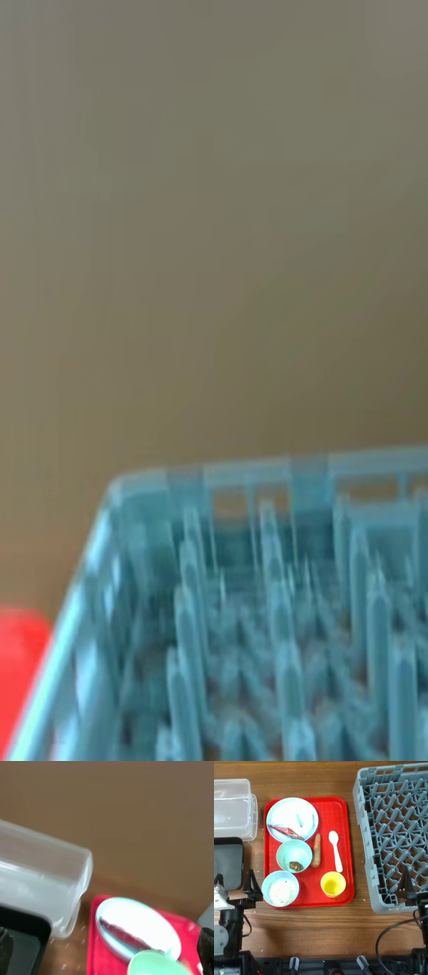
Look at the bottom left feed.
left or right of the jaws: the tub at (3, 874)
left

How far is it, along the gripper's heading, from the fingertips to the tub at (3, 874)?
around 31.0 cm

